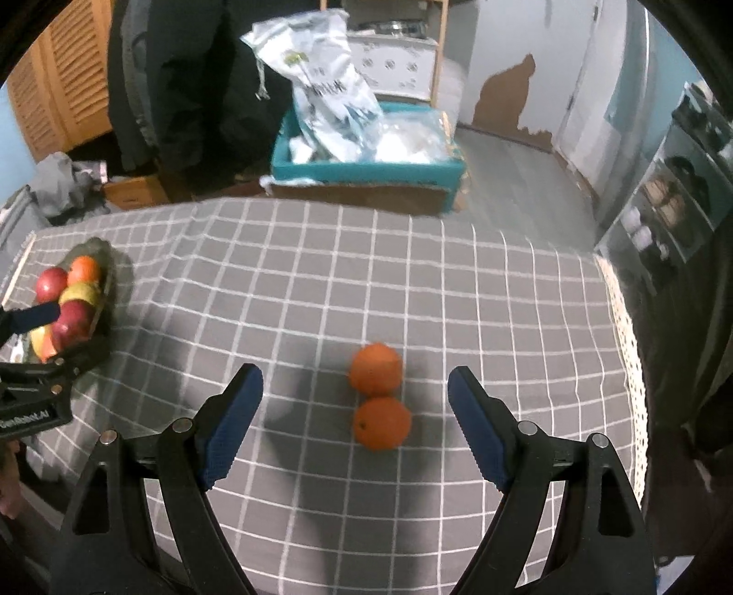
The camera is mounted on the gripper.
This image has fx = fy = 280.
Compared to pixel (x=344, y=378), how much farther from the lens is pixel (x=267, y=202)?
roughly 81 mm
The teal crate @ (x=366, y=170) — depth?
roughly 449 mm
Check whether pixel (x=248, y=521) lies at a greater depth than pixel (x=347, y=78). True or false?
false
